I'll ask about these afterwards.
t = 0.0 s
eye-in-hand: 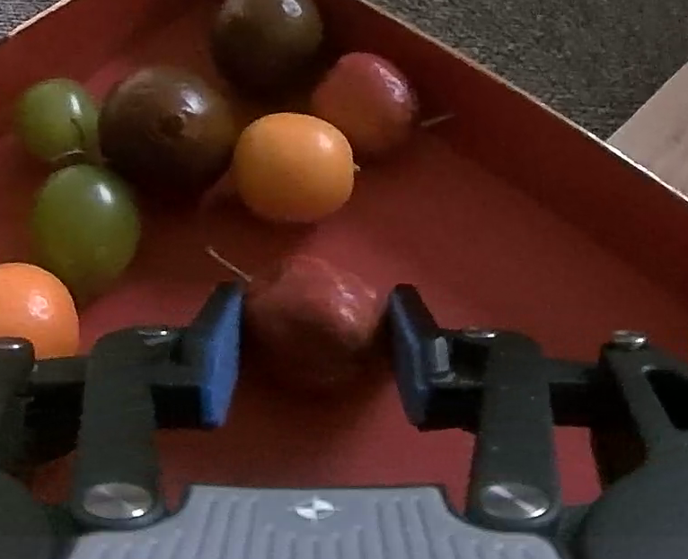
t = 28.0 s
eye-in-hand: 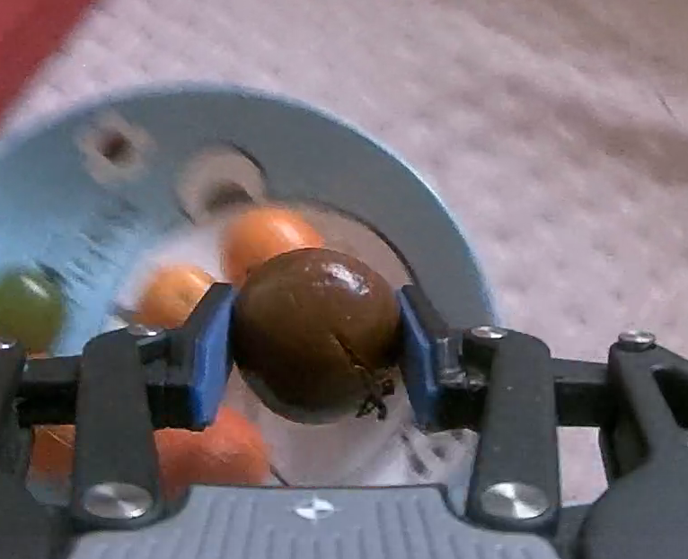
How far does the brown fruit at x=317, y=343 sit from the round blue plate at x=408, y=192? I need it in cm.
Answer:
10.2 cm
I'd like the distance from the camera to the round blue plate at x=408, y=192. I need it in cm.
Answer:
21.2 cm
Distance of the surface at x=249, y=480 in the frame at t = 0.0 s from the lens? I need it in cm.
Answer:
15.3 cm
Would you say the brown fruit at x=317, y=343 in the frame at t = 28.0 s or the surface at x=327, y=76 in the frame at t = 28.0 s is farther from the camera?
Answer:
the surface at x=327, y=76 in the frame at t = 28.0 s
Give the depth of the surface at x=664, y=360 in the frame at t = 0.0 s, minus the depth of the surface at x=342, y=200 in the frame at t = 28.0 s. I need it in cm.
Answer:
-13.8 cm
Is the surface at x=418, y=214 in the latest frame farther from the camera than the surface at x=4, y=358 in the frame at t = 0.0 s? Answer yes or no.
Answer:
yes
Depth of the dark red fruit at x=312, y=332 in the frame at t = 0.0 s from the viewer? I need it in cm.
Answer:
13.1 cm
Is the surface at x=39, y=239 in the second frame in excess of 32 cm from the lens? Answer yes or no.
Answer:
no
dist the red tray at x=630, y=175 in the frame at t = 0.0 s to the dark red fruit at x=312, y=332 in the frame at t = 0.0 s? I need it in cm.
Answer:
9.1 cm
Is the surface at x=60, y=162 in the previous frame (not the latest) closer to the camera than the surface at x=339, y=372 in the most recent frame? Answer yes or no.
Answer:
no
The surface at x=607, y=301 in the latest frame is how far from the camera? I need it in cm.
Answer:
22.5 cm
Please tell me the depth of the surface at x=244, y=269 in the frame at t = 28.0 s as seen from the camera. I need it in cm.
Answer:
20.4 cm
